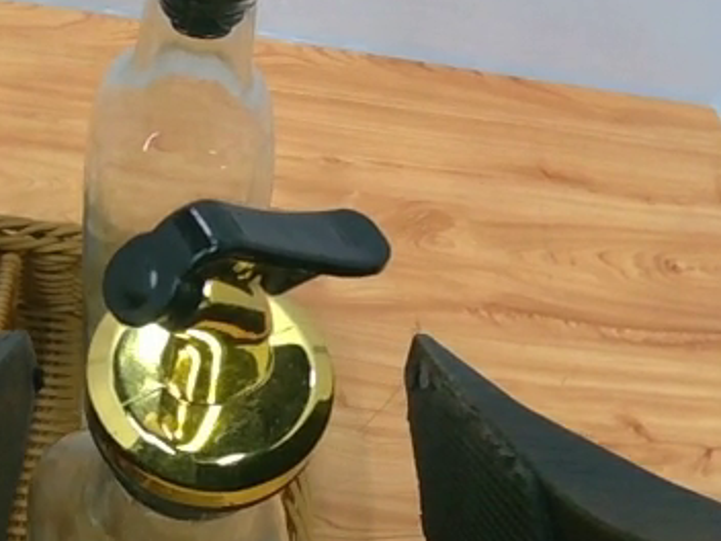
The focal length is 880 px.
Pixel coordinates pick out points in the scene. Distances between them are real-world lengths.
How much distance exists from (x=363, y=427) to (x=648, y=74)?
0.36 m

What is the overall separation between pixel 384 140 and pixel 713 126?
10.24 inches

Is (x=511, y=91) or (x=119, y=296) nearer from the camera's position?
(x=119, y=296)

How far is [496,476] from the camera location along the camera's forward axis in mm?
94

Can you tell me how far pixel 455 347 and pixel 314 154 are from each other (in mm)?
144

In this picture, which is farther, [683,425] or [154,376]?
[683,425]

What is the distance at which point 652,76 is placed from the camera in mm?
645

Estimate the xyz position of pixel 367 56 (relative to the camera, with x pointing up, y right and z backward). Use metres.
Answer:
(0.144, 0.003, -0.595)

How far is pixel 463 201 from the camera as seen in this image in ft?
1.78

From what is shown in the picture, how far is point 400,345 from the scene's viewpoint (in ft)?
1.54

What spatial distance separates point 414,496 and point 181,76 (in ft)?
0.87

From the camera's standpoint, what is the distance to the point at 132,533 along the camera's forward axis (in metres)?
0.16

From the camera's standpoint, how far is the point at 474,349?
1.586ft

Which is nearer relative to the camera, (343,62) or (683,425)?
(683,425)

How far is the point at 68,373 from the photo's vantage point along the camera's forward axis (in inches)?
15.56

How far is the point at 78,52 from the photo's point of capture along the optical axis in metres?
0.52

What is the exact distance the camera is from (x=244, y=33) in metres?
0.21

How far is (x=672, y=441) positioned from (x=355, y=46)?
0.31 meters

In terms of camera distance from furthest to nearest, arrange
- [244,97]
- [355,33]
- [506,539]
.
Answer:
[355,33], [244,97], [506,539]

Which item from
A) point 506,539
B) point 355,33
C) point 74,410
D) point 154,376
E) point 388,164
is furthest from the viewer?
point 355,33

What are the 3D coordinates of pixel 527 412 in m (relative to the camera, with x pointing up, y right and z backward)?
(-0.017, 0.020, -0.111)

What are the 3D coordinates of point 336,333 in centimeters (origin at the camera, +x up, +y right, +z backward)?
(-3.2, -1.4, -46.2)

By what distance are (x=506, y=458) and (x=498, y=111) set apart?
528mm
